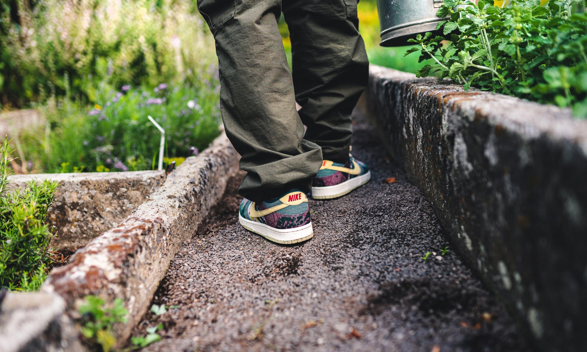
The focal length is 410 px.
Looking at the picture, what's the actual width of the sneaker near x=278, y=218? 12.9 centimeters.
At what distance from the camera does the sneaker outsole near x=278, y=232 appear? 114.3 centimeters.
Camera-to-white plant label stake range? 142.0 centimeters.
